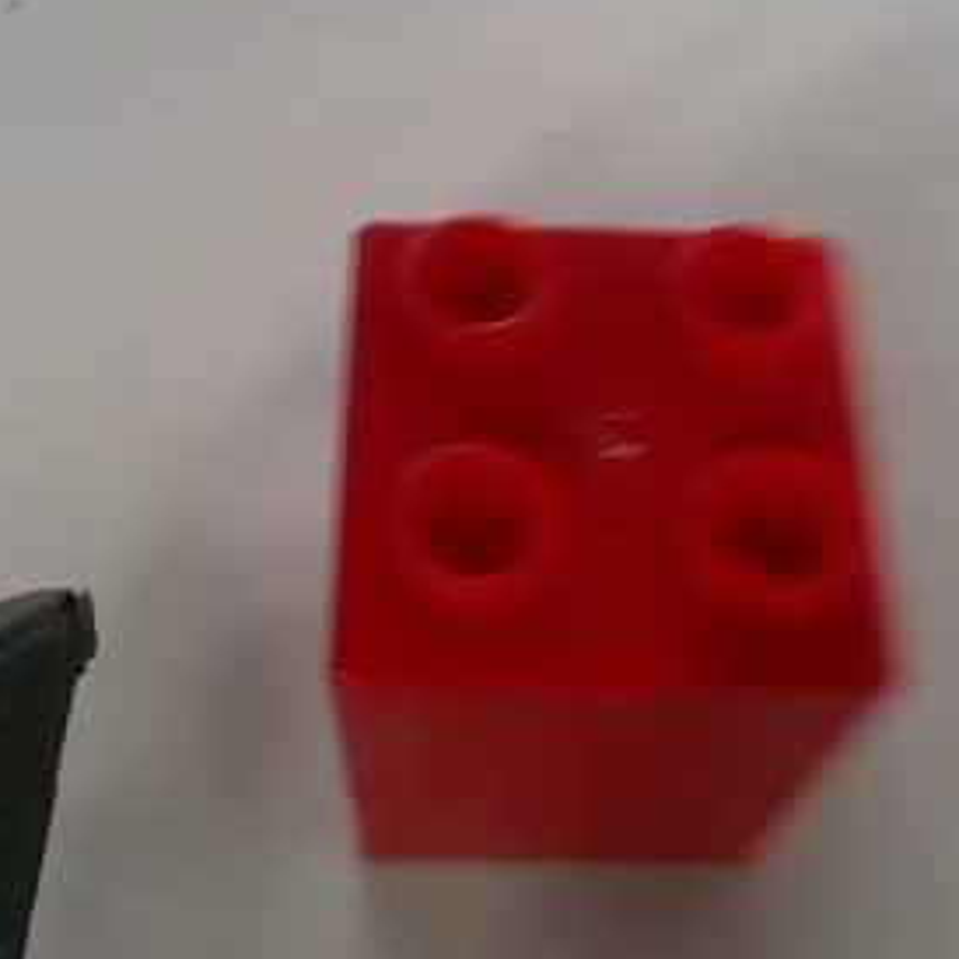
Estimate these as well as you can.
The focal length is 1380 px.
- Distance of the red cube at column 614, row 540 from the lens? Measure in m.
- Close to 0.087 m.
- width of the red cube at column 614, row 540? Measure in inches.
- Around 1.3 in across.
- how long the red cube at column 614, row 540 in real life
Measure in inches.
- Somewhere around 1.9 in.
